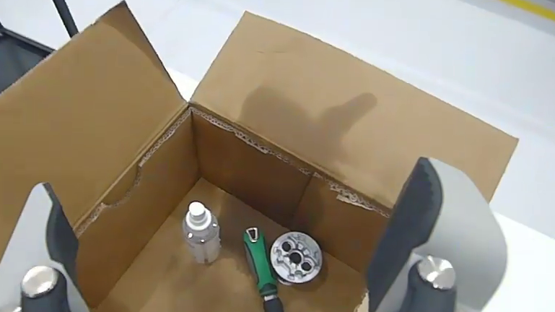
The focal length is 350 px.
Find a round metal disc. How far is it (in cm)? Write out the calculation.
Pixel: (296, 266)
Edges: (296, 231), (296, 284)
Span in the image = 284 - 231 = 53 px
True span: about 5.6 cm
Distance = focal length * true span / span in the image = 350 * 5.6 / 53 = 37.0 cm
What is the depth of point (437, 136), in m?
0.331
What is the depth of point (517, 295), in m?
0.432
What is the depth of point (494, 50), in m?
1.629
